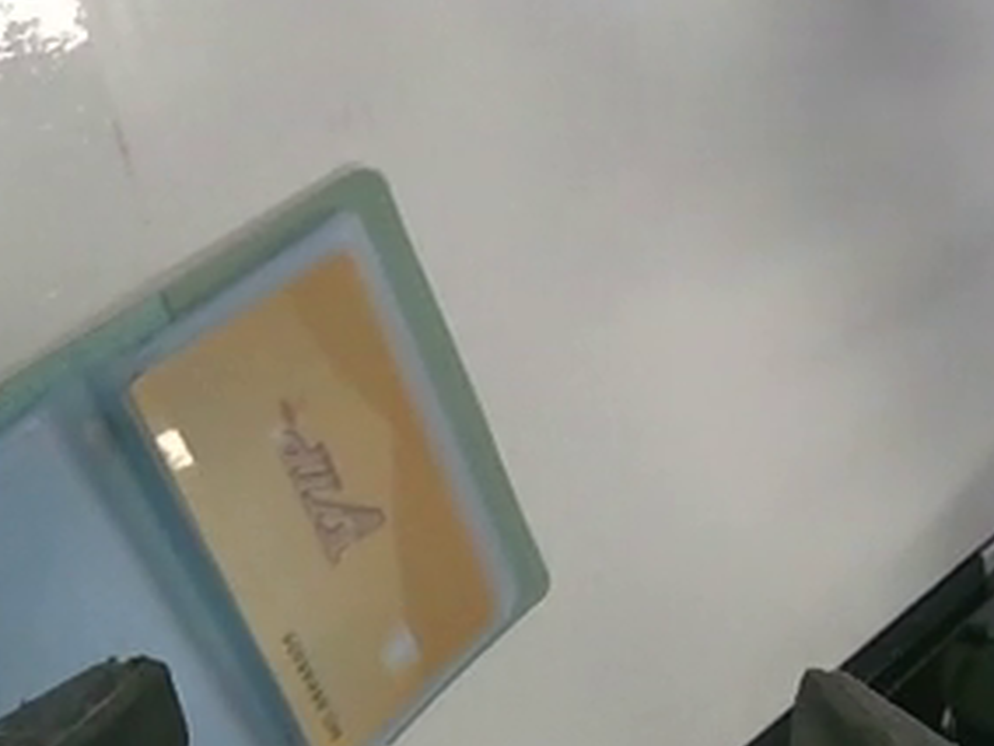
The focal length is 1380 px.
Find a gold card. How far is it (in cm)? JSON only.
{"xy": [285, 425], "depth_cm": 25.3}
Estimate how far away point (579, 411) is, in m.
0.327
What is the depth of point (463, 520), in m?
0.290
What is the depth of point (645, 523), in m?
0.348
